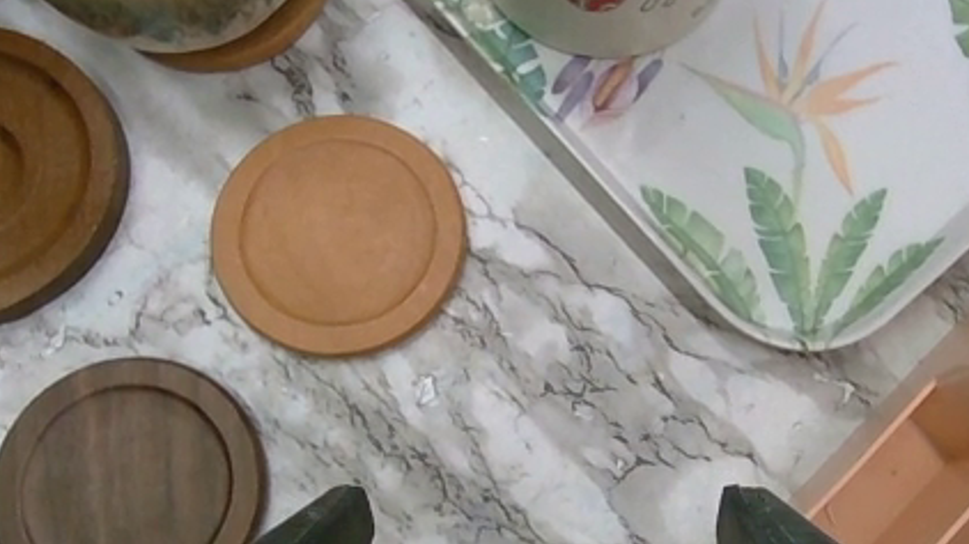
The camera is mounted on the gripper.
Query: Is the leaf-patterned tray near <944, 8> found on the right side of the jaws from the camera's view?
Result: Yes.
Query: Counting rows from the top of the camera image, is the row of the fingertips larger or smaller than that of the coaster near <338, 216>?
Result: Larger.
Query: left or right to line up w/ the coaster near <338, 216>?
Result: Left.
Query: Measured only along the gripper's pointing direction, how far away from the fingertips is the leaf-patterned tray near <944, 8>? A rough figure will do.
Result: About 26 cm.
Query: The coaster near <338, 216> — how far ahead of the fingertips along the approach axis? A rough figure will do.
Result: About 17 cm.
